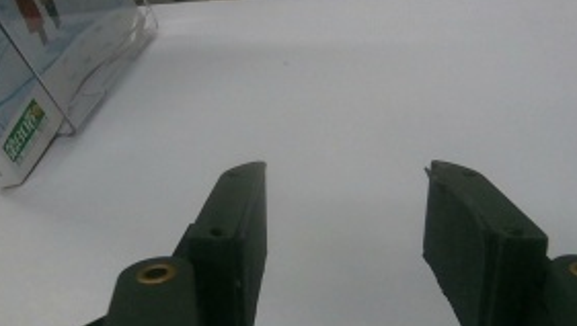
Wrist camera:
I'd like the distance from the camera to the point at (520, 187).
about 0.211m

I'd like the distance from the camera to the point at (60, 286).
about 0.227m

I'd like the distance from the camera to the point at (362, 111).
about 0.274m

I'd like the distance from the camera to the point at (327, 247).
about 0.211m

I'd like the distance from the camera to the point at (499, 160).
about 0.225m

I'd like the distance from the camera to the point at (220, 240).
about 0.075m

